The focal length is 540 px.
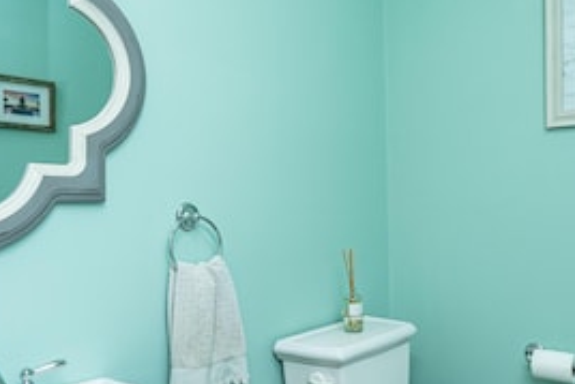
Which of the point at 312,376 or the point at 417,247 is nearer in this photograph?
the point at 312,376

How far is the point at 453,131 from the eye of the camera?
5.99 feet

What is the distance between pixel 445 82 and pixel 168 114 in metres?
1.00

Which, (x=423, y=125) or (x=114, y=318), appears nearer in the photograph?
(x=114, y=318)

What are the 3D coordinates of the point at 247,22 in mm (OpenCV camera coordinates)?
(-101, -464, 1516)

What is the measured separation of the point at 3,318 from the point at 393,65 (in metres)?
1.51

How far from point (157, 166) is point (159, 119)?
0.11m

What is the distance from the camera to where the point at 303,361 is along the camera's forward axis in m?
1.49

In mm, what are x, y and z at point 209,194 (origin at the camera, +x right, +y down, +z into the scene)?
(-194, 8, 1404)

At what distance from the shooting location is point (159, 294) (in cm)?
129

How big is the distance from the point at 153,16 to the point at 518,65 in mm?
1103

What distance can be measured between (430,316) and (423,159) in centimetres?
56

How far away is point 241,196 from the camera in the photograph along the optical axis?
1484mm

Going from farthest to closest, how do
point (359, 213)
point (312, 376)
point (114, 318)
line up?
point (359, 213) > point (312, 376) > point (114, 318)

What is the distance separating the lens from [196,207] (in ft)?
4.50

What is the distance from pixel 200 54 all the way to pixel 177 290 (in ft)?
1.94

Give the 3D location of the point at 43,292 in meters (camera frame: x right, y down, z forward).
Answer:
(-0.48, 0.20, 1.10)

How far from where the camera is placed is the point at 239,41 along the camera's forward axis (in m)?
1.49

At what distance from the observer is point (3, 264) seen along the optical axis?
3.46ft

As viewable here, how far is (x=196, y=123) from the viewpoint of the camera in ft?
4.54

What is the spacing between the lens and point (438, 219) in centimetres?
186

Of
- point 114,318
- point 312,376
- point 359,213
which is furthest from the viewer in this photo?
point 359,213
